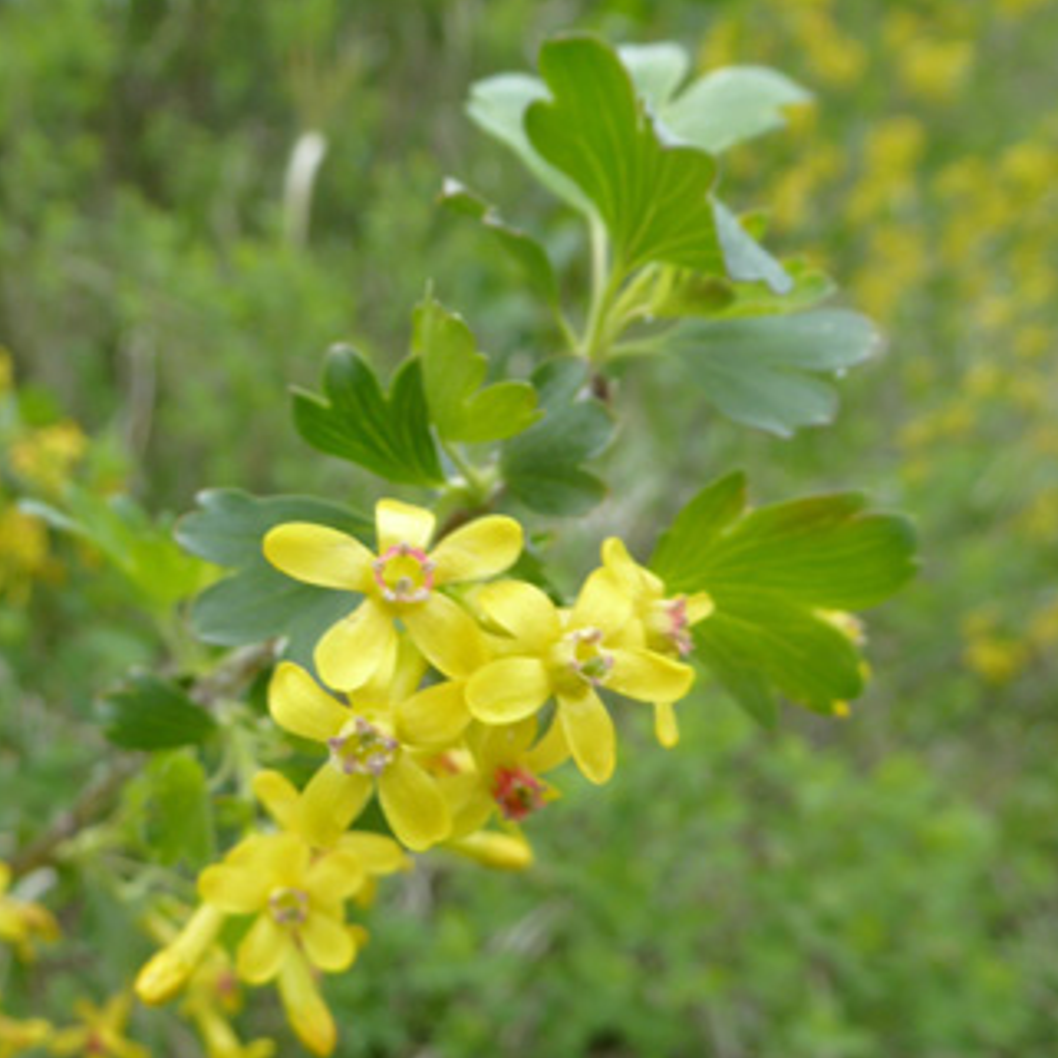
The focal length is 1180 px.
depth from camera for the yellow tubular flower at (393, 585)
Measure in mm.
approx. 89 mm
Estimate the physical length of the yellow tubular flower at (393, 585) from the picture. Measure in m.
approx. 0.019 m
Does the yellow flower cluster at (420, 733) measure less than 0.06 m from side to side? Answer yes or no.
yes
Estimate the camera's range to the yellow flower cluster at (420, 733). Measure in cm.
approx. 8.7 cm
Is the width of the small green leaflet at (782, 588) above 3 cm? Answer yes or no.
no
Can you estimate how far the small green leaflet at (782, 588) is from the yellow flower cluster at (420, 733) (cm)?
approx. 3.6 cm
